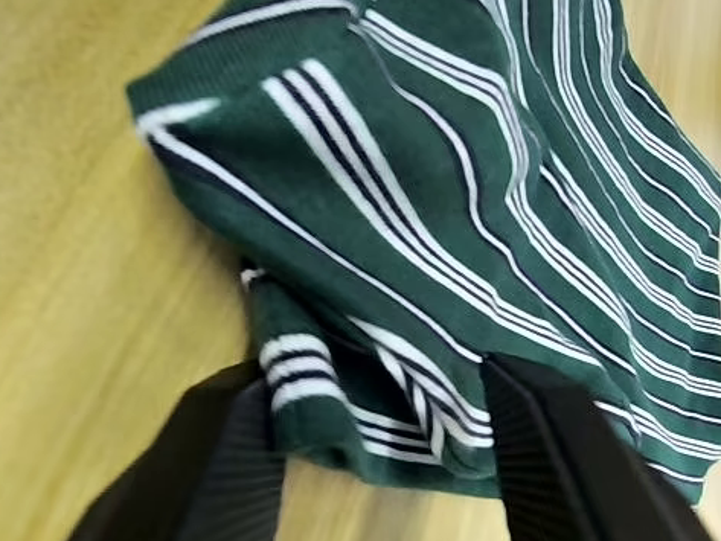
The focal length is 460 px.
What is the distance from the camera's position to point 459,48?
0.410ft

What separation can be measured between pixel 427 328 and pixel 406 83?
0.058 meters

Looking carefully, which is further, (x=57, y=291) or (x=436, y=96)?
(x=436, y=96)

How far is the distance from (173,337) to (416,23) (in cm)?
9.3

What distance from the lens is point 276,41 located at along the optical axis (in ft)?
0.313

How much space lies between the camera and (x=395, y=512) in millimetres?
115

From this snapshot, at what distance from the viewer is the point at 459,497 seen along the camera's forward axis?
0.434 ft

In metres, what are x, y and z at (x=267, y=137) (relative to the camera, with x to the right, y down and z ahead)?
(-0.017, -0.024, 0.090)

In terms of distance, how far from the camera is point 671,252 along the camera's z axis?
247 mm

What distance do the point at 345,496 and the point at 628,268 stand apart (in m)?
0.183

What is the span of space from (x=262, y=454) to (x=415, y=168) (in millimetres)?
69

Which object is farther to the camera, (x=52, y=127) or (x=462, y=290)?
(x=462, y=290)

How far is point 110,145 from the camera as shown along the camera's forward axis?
0.294ft

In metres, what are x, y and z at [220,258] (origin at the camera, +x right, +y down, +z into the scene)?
(-0.027, -0.002, 0.094)

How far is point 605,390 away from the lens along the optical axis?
176mm

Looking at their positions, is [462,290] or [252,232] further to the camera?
[462,290]

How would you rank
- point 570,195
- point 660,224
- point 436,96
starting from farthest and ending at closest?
point 660,224
point 570,195
point 436,96

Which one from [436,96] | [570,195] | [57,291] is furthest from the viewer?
[570,195]

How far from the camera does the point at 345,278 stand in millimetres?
98

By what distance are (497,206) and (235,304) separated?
0.276 ft

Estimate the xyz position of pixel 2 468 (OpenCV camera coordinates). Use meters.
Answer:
(-0.055, 0.031, 0.072)

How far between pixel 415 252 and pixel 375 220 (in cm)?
1.5

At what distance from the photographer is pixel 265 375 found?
0.085 m
